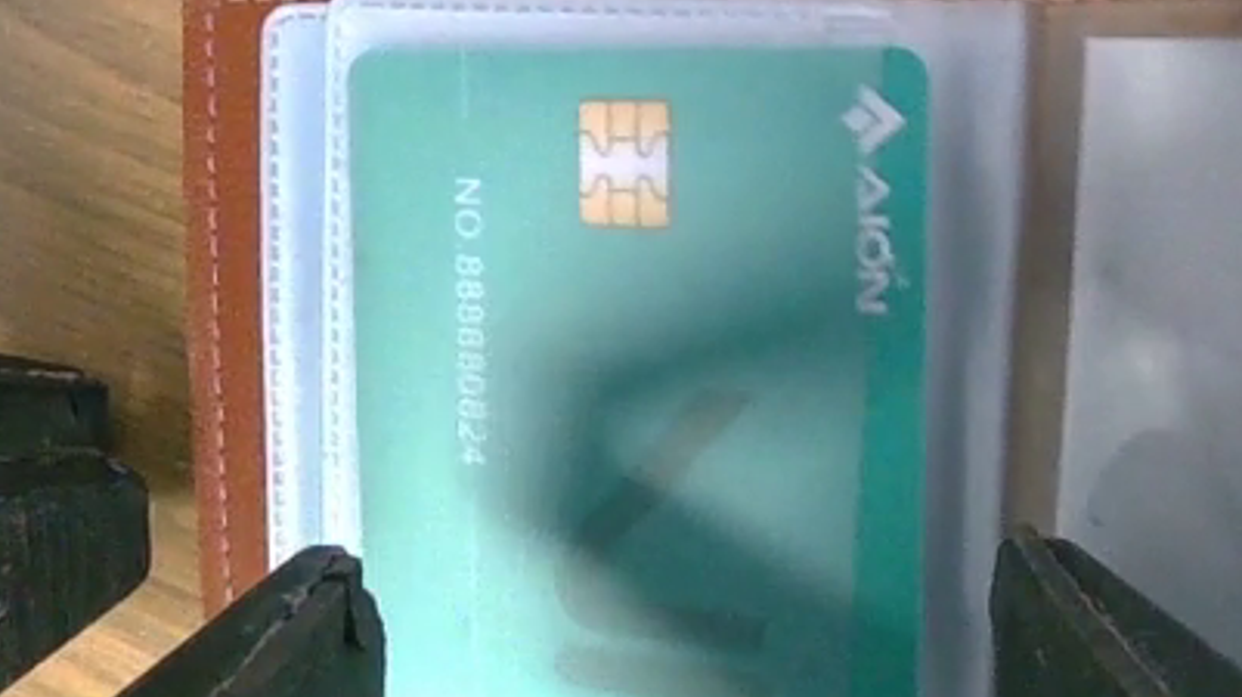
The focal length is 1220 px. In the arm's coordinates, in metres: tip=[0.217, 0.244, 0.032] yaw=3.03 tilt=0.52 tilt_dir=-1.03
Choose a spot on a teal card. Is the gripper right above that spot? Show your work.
Teal card: pixel (639, 261)
Where the gripper would land: (729, 566)
Error right in the picture ≈ -0.007 m
Error up in the picture ≈ 0.026 m
Picture right, in the arm's axes = (cos(yaw), sin(yaw)) = (cos(3.03), sin(3.03)) = (-0.994, 0.111)
Picture up, in the arm's axes = (-sin(yaw), cos(yaw)) = (-0.111, -0.994)
Move = error right · picture right + error up · picture up = -0.007 · (-0.994, 0.111) + 0.026 · (-0.111, -0.994) = (0.004, -0.027) m
Target = tip + move = (0.217, 0.244) + (0.004, -0.027) = (0.221, 0.217) m
Distance to move = √(0.004² + (-0.027)²) = 0.027 m
Lined up (within 0.02 m)? 0.027 ≥ 0.02, so no
